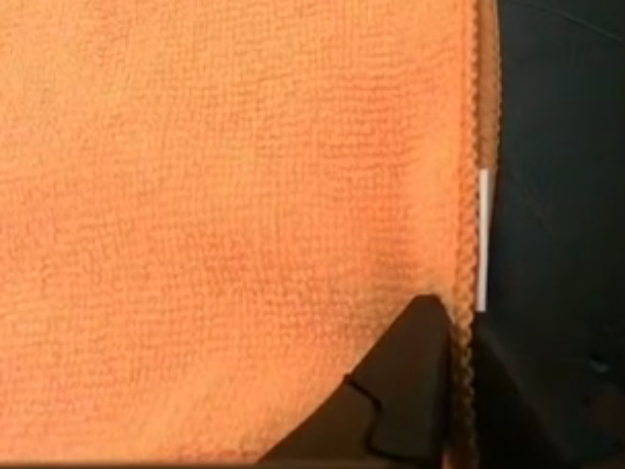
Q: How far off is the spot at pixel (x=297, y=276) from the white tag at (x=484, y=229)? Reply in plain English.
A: It's about 3.4 cm.
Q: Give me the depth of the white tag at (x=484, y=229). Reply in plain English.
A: It's roughly 11.4 cm from the lens.
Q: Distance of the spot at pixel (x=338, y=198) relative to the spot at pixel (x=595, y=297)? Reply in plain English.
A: approx 4.8 cm
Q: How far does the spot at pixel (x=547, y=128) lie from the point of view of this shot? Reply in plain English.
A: About 11.8 cm.
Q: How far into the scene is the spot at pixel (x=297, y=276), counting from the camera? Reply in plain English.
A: Its depth is about 11.8 cm.
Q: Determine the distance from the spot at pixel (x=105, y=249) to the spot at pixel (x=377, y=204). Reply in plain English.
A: Close to 5.1 cm.
